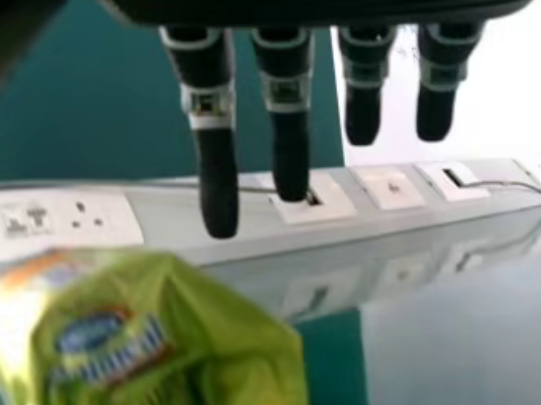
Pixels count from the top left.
Which one is more in the foreground, pixel (313, 220) or pixel (474, 219)?
A. pixel (313, 220)
B. pixel (474, 219)
A
Which one is more in the foreground, pixel (53, 211) or pixel (257, 171)?
A. pixel (257, 171)
B. pixel (53, 211)
B
Which one is more in the foreground, pixel (16, 80) or pixel (517, 206)?
A. pixel (16, 80)
B. pixel (517, 206)
A
